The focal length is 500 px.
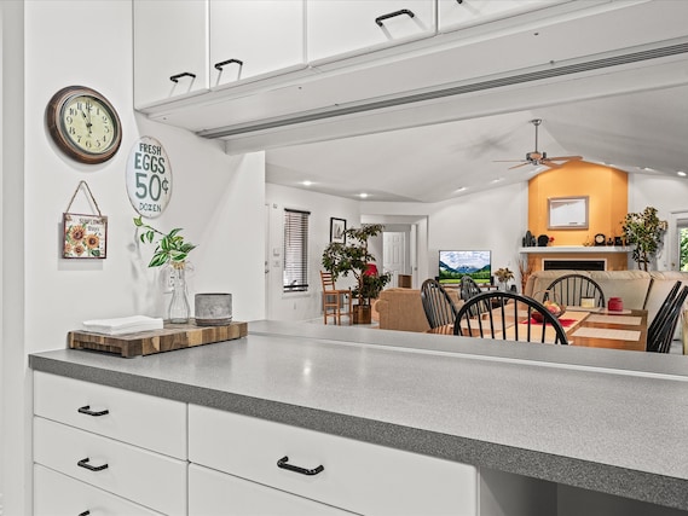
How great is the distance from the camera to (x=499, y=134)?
7.36 metres

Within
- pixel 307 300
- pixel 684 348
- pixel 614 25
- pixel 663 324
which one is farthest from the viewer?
pixel 307 300

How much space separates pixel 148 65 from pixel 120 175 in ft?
1.30

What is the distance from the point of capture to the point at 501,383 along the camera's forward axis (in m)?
1.11

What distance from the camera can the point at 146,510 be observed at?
47.1 inches

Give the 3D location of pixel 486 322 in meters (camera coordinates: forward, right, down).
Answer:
(3.08, 0.89, 0.40)

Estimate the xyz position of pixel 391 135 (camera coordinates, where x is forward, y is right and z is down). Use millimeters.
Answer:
(6496, 618, -1596)

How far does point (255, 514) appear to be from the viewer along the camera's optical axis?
39.6 inches

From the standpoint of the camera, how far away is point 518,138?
7.90m

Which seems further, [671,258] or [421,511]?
[671,258]

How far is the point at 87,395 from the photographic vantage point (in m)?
1.35

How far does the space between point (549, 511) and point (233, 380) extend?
0.74 meters

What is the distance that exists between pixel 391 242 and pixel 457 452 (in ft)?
38.9

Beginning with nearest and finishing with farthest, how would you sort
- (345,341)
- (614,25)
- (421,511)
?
(421,511), (614,25), (345,341)

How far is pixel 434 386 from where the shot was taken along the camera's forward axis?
1.09m

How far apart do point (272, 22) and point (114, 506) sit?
137 centimetres

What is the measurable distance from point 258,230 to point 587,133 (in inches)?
265

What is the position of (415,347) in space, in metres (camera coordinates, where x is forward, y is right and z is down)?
(1.57, 0.23, 0.28)

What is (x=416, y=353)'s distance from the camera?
1.51m

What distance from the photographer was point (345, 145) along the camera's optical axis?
21.4ft

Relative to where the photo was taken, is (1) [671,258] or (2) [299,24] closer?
(2) [299,24]

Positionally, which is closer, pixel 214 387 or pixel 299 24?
pixel 214 387

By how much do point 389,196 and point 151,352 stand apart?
29.1 ft
